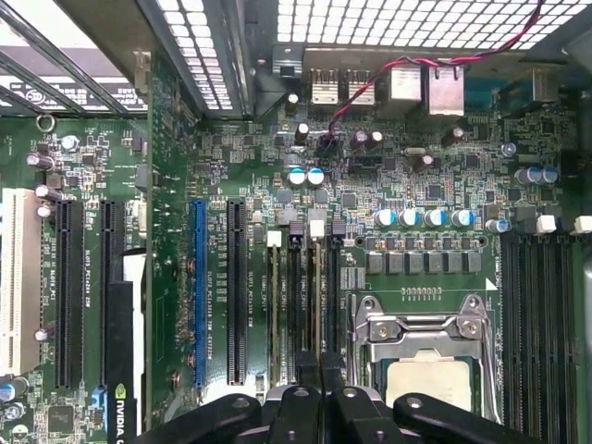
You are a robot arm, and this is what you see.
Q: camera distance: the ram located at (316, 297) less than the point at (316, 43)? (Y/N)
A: N
